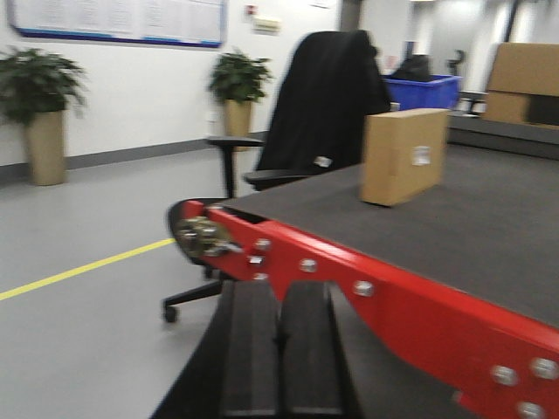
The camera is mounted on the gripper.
Q: Distance of the package at (403, 155) relative to pixel (535, 215) (mm)?
A: Roughly 251 millimeters.
Q: Distance of the red rail at (367, 289) from the lens (mm)?
A: Roughly 506 millimeters.
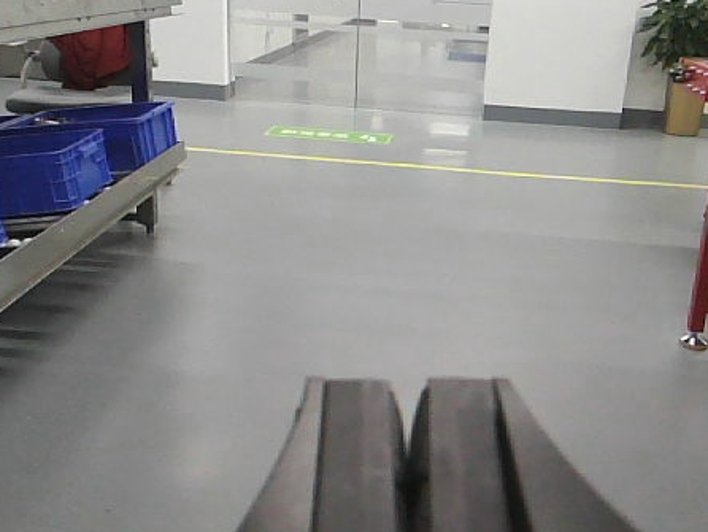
Q: Distance of pixel (680, 304) relative to pixel (73, 24) (mm)?
A: Roughly 1956 millimeters.
Q: Distance of pixel (148, 475) from the lens (mm)?
A: Roughly 1671 millimeters.
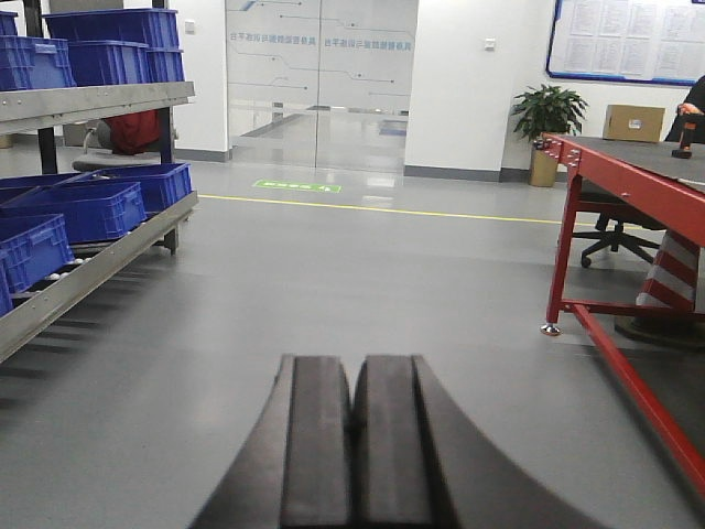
Q: Distance of the red desk at (595, 163) relative to pixel (101, 60) (mm)?
A: Roughly 1731 millimeters.
Q: Distance of pixel (149, 423) from the lens (mm)?
A: Roughly 1599 millimeters.
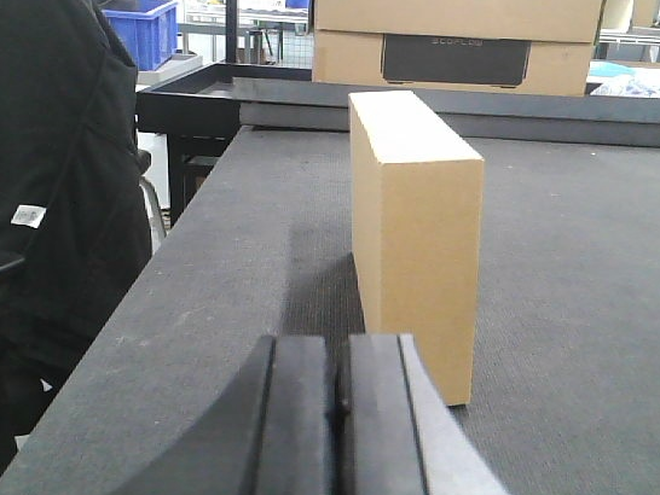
Q: Distance of the package at (417, 232) relative to pixel (65, 108) (mm)?
A: Roughly 707 millimeters.
Q: Distance of the package at (417, 232) from the lens (mm)?
A: Roughly 306 millimeters.
